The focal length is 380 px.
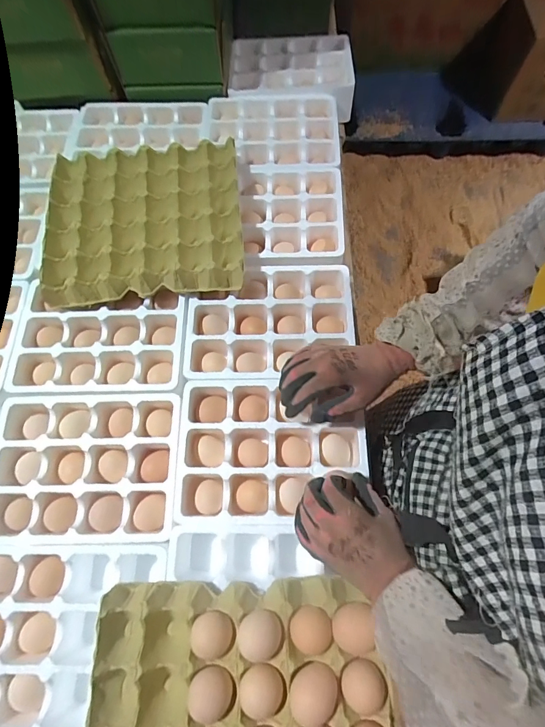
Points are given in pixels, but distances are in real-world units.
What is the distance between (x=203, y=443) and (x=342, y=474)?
0.676 feet

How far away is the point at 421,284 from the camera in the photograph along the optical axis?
1.71 metres

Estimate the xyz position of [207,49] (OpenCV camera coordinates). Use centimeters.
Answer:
(-11.5, -55.6, 67.9)

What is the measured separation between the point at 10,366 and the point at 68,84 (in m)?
0.60

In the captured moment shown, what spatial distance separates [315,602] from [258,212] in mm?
586

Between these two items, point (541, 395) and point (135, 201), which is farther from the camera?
point (135, 201)

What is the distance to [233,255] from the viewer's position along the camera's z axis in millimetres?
588

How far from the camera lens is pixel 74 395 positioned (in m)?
0.53

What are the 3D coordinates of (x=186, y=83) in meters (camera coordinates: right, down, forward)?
(-0.172, -0.556, 0.763)

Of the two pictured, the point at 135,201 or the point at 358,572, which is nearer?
the point at 358,572

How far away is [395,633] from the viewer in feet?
1.04

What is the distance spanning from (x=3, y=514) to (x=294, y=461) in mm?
377

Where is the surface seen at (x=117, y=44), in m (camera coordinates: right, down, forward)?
(-0.286, -0.587, 0.707)

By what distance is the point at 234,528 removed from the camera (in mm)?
460

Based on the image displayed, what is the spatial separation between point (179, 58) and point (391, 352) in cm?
68.5

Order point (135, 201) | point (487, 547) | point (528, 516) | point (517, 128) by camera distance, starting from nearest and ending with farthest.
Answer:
point (528, 516)
point (487, 547)
point (135, 201)
point (517, 128)

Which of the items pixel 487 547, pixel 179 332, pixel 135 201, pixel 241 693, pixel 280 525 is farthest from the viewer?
pixel 135 201

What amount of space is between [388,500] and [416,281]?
146.1cm

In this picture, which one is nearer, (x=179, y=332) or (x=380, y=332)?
(x=380, y=332)

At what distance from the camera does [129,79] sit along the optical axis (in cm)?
77.9

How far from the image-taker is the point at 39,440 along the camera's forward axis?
0.51m

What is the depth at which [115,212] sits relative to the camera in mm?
613

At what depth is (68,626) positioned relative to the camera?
1.450 ft
